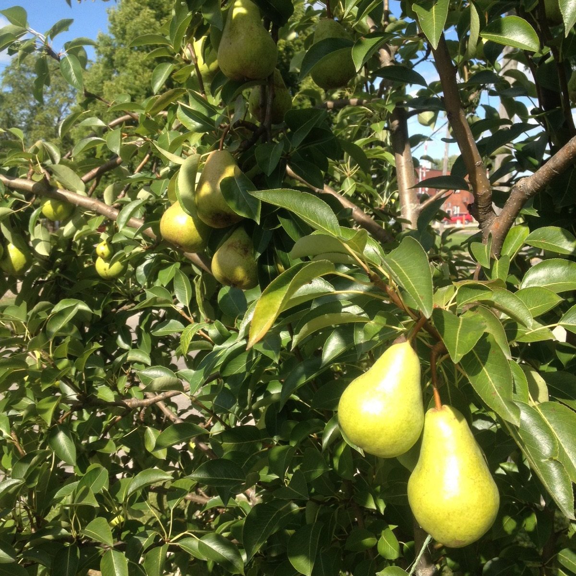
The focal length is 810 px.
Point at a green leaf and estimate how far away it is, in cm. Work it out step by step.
Location: (491, 378)
Edge pixels: (477, 343), (513, 423)
Span in pixels = √((513 - 477)² + (423 - 343)²) = 88 px
True span ≈ 6.7 cm
Distance = focal length · true span / span in pixels = 810 · 6.7 / 88 = 61.7 cm
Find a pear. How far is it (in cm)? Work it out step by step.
Location: (451, 481)
Edge pixels: (442, 406), (461, 546)
Span in pixels = √((461 - 442)² + (546 - 406)²) = 141 px
True span ≈ 11.2 cm
Distance = focal length · true span / span in pixels = 810 · 11.2 / 141 = 64.3 cm
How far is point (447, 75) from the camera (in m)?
0.824
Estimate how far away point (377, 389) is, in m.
0.644
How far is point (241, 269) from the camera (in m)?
0.882
